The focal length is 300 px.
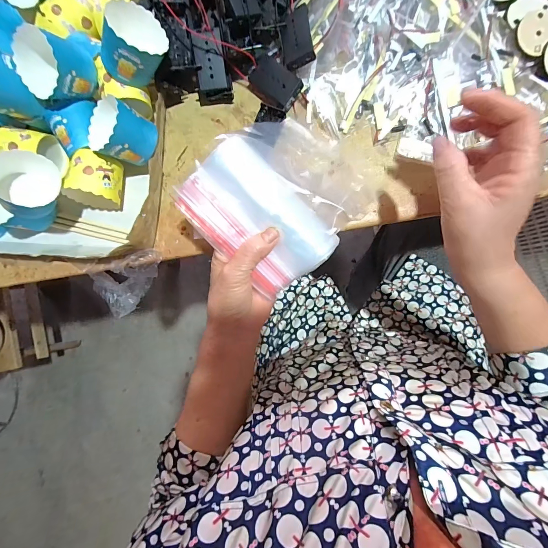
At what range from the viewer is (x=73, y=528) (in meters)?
1.072

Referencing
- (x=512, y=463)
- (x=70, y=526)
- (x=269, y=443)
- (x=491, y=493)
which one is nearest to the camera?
(x=491, y=493)

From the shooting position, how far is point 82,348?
3.781 ft

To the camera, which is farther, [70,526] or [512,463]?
[70,526]

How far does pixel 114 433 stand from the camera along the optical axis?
3.637 feet

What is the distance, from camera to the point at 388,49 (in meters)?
0.323

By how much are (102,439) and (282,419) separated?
116.3cm

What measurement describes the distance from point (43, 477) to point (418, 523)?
4.685 ft

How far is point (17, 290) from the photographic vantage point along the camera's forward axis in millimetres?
936

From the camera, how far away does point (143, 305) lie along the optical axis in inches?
43.82

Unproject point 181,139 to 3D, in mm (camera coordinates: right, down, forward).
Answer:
(-112, -164, 365)

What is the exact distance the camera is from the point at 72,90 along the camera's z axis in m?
0.302

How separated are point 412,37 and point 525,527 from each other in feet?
1.337

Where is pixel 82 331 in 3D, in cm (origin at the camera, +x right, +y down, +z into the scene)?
(-74.4, 22.5, 116.5)

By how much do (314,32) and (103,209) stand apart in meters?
0.315

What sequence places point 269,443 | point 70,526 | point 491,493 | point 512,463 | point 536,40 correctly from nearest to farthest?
point 491,493, point 512,463, point 269,443, point 536,40, point 70,526

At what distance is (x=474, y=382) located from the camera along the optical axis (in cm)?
27.1

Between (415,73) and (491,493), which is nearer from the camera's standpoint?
(491,493)

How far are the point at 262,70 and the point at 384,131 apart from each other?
151 mm

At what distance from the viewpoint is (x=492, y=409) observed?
0.773ft

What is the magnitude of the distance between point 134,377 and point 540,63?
1276 millimetres

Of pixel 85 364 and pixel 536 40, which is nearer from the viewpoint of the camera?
pixel 536 40

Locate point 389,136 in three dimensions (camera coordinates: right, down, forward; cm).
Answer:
(12.8, -15.3, 33.4)
